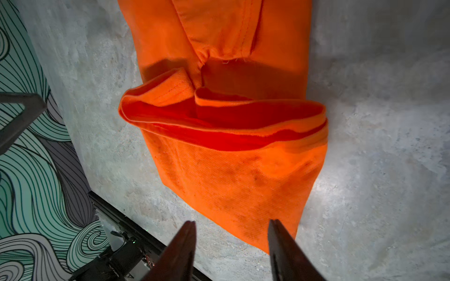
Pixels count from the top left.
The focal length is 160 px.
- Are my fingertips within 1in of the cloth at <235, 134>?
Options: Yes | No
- No
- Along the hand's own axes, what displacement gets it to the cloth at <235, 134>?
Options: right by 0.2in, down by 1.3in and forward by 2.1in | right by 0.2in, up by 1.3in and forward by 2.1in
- right by 0.2in, up by 1.3in and forward by 2.1in
